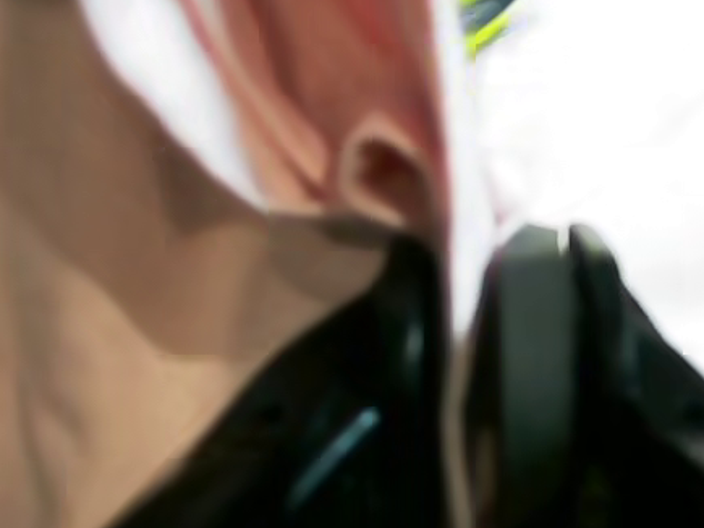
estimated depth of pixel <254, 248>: 0.166 meters.
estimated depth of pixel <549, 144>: 0.194 meters.
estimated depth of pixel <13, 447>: 0.165 meters.
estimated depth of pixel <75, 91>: 0.172 meters.
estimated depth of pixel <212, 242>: 0.168 meters.
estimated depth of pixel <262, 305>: 0.166 meters.
